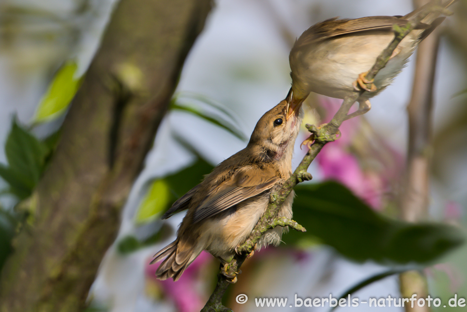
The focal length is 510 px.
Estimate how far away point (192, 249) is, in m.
0.241
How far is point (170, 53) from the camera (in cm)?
25.5
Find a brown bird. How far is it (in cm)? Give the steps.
Location: (235, 195)
Edges: (166, 278), (299, 108)
Size in the image = √((299 - 166)² + (278 - 108)²) = 216 px
Physical size ≈ 10.5 cm
Distance = focal length · physical size / size in the image = 510 · 10.5 / 216 = 24.8 cm
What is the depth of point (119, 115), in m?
0.257
